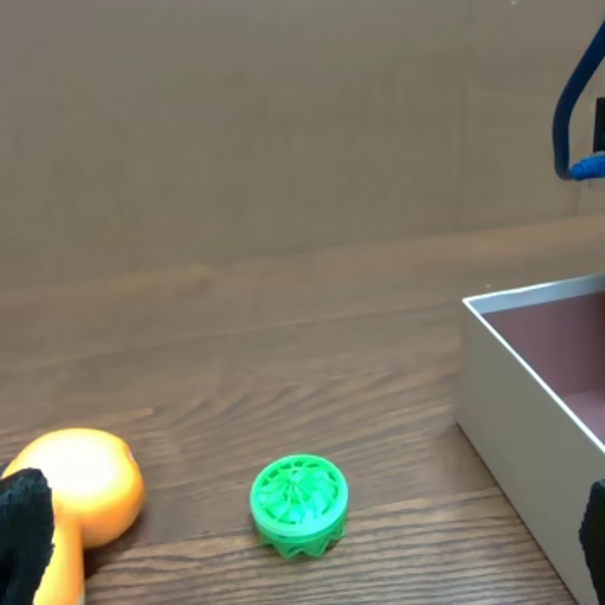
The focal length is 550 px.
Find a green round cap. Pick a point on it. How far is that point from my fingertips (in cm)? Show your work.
Where the fingertips would meet: at (316, 497), depth ≈ 9.5 cm
Green round cap: at (298, 488), depth ≈ 28.4 cm
Forward = object depth - fingertip depth = 28.4 - 9.5 = 18.9 cm
Right of the fingertips ≈ -1.2 cm
Down from the fingertips ≈ 6.2 cm
Total distance = √(forward² + right² + down²) = √(18.9² + (-1.2)² + 6.2²) = 19.9 cm
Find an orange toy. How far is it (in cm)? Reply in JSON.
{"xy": [81, 456], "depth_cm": 27.1}
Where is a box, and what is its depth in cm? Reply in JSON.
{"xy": [560, 429], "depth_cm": 23.3}
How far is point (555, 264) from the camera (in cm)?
53.3
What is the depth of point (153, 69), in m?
0.498
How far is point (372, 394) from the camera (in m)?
0.383
